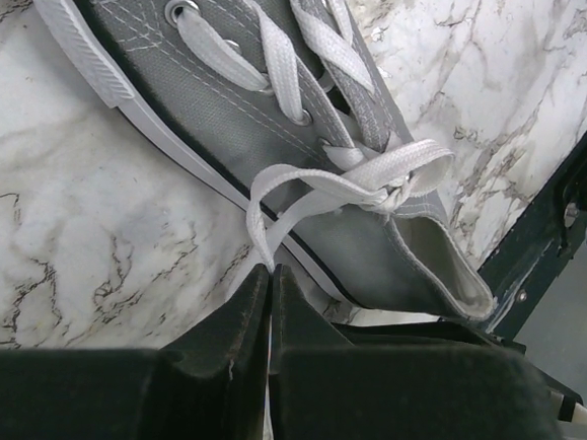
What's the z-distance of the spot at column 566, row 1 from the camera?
33.3cm
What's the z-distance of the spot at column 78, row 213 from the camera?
15.5cm
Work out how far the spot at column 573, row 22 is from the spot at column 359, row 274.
30.2cm
